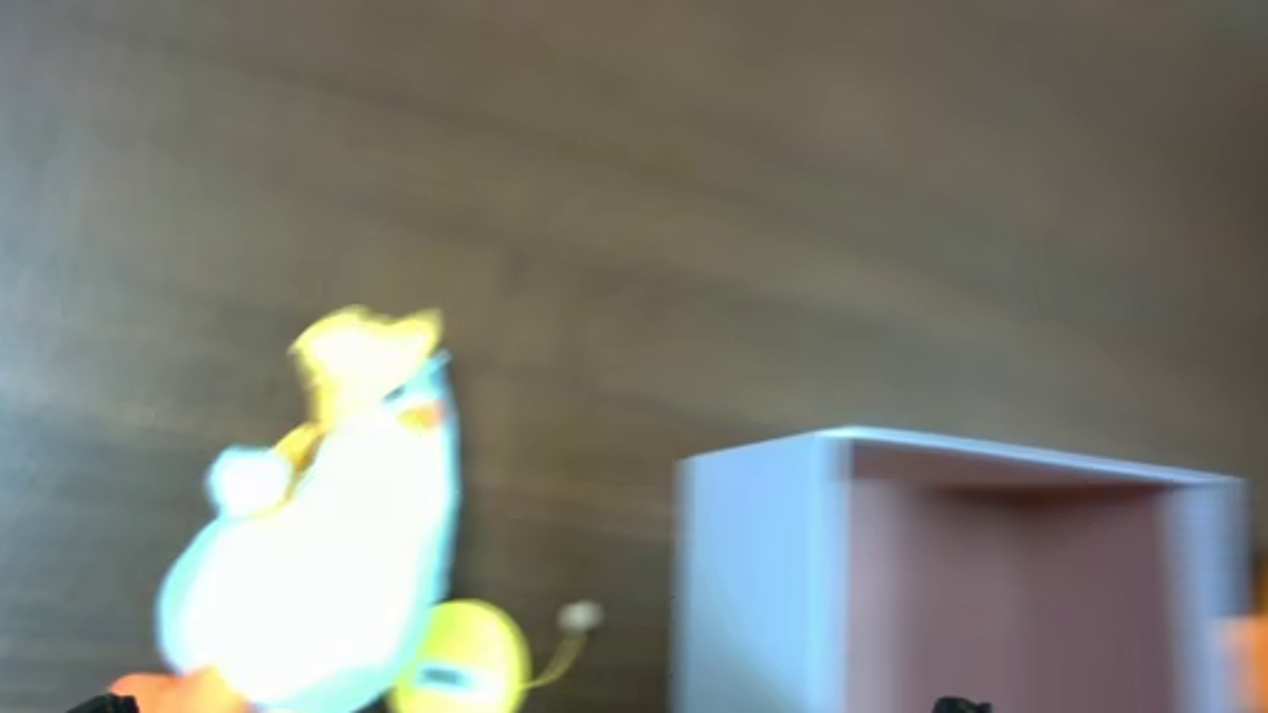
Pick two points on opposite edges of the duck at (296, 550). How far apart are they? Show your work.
Physical span: about 6.6 cm
Edge pixels: (217, 515), (428, 610)
Apparent span = sqrt((428 - 217)^2 + (610 - 515)^2) = 231 px
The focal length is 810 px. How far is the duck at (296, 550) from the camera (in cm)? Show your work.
Depth = focal length * physical span / apparent span = 810 * 6.6 / 231 = 23.1 cm
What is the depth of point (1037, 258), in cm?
42.8
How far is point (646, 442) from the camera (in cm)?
33.7
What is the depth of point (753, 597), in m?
0.283
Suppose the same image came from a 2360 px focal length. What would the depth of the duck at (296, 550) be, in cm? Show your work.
Depth = focal length * physical span / apparent span = 2360 * 6.6 / 231 = 67.4 cm
